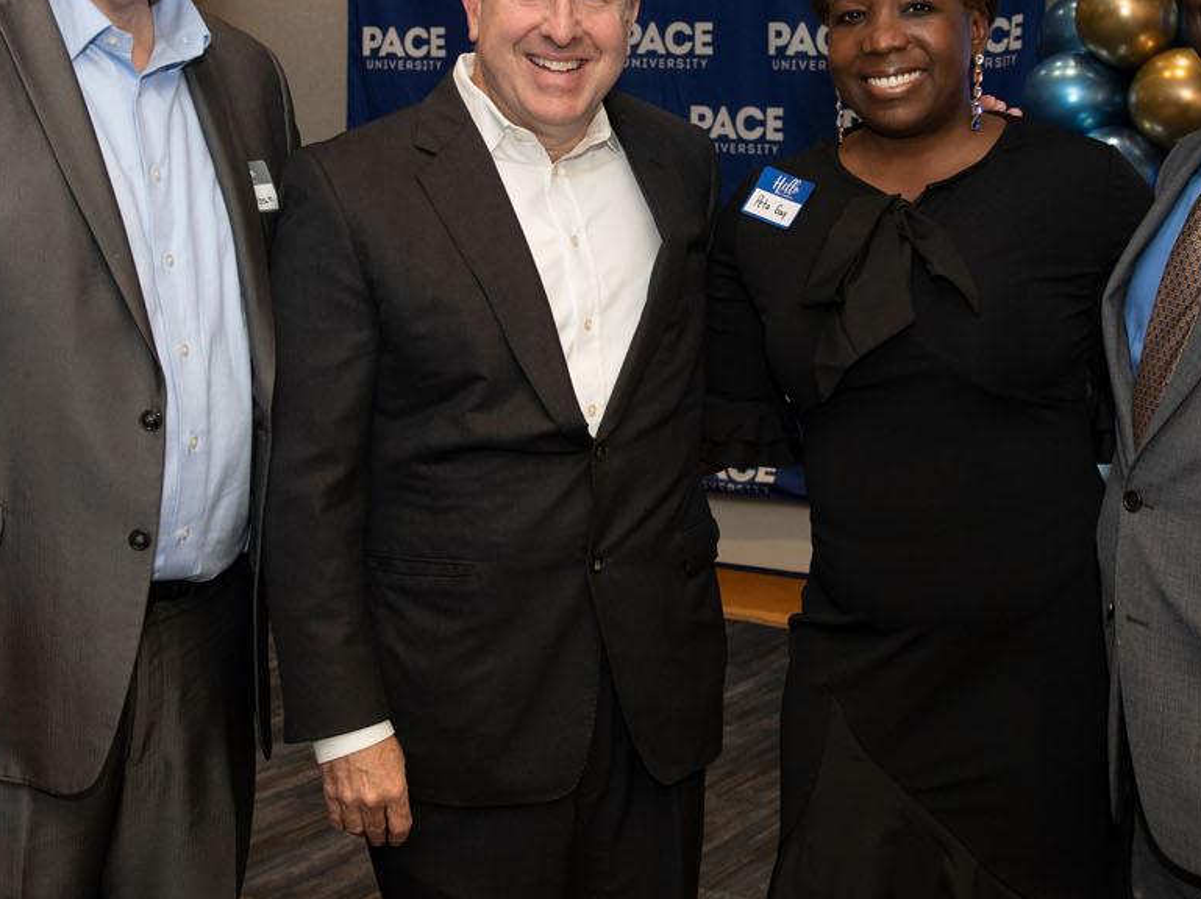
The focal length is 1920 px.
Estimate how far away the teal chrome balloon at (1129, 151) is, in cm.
435.2
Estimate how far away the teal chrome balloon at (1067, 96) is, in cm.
440.2
